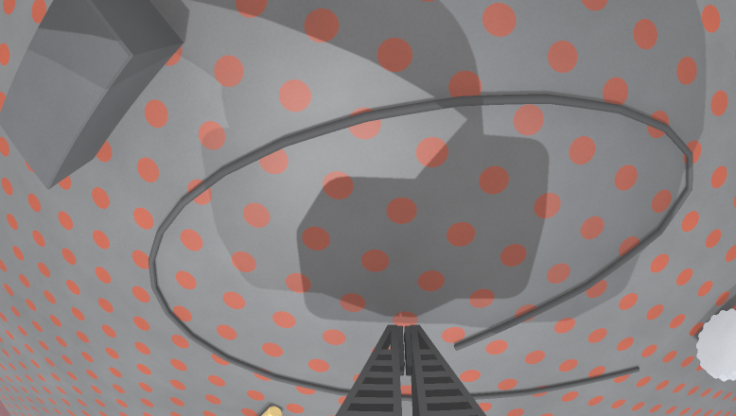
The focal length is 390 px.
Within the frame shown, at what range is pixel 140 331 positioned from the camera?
0.584 feet

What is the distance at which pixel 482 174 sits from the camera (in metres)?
0.12

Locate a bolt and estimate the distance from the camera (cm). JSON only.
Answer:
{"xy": [730, 348], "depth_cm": 13.1}

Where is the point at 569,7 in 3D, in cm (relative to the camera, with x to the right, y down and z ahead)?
(6.0, -6.0, 9.5)

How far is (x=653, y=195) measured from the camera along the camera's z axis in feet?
0.40

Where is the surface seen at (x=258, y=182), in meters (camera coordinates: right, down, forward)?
(-0.038, -0.009, 0.131)

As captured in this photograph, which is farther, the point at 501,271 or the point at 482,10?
the point at 501,271

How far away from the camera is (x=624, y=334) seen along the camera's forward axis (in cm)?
15.8

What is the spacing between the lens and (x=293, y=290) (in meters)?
0.15

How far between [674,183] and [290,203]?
5.77 inches

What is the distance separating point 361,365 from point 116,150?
0.14 meters

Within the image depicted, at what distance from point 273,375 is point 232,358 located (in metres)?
0.02

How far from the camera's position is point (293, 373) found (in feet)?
0.59

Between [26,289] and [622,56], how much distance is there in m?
0.33

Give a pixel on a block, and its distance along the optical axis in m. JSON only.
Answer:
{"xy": [83, 73], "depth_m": 0.085}

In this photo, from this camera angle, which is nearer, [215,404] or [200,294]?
[200,294]

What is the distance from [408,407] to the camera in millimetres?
190

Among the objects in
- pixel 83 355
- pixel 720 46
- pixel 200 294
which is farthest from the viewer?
pixel 83 355

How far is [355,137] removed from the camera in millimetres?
121
